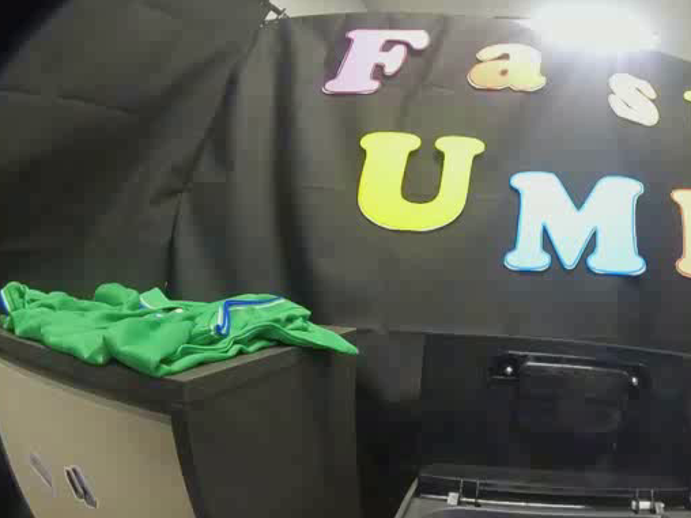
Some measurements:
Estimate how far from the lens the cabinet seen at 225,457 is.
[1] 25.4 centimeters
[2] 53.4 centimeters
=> 1
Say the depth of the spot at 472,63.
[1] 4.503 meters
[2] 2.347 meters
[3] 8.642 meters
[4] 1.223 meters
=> 4
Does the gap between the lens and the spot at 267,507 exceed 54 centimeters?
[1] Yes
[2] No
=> 2
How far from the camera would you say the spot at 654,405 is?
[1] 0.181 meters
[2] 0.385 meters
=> 2
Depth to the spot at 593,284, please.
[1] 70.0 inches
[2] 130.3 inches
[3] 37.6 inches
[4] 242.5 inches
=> 3
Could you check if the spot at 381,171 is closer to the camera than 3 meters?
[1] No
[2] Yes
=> 2
